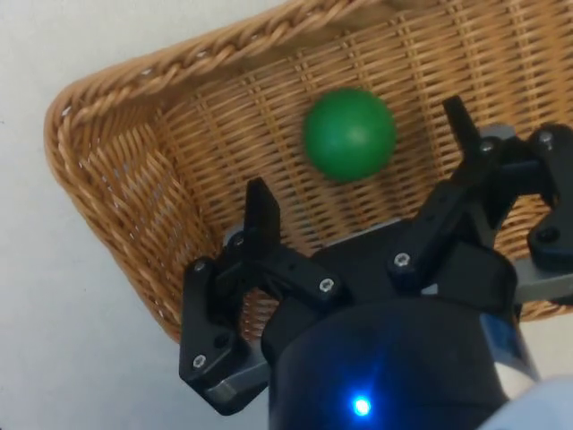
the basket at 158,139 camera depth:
11.4 inches
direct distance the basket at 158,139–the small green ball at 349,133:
4.1 inches
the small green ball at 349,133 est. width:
1.7 inches
